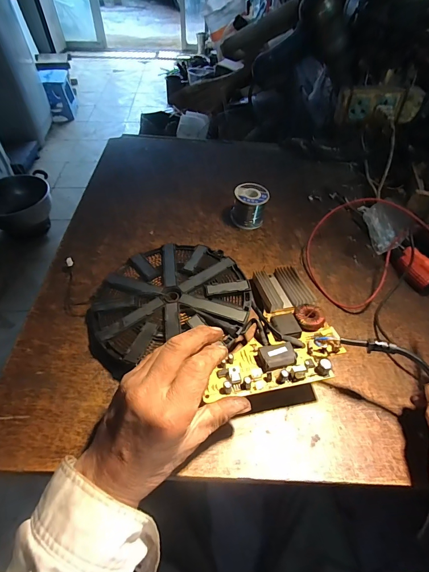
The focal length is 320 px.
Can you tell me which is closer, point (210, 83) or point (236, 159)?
point (236, 159)

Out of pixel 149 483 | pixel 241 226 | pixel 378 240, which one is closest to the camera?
pixel 149 483

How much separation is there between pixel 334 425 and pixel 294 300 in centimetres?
14.4

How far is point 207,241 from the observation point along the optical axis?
1.574 ft

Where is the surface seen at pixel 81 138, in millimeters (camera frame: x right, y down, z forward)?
(-990, -1100, 2369)

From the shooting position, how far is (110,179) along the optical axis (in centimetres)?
56.1

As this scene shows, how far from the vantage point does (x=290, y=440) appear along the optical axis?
31.3 centimetres

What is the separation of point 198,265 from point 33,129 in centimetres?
235.8

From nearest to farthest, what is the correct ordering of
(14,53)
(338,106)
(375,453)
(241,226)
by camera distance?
1. (375,453)
2. (241,226)
3. (338,106)
4. (14,53)

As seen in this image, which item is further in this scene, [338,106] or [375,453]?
[338,106]

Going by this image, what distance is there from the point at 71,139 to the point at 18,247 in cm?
130.8

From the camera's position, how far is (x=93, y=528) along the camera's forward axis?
0.234m

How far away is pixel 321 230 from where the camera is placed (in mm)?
509

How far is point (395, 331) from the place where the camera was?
0.405m

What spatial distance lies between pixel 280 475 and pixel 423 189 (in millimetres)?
530

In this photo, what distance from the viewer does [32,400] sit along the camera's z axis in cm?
31.8

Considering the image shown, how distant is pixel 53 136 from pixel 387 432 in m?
2.788

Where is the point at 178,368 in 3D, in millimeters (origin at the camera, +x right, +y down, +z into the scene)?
(-29, 66, 253)

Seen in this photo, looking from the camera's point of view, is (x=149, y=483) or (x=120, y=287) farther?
(x=120, y=287)

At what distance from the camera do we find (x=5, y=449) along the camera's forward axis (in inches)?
11.42

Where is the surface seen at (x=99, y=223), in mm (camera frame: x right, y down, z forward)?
(-176, -96, 486)

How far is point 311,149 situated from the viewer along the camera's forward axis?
67.4 centimetres

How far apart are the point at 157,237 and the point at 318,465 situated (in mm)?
351
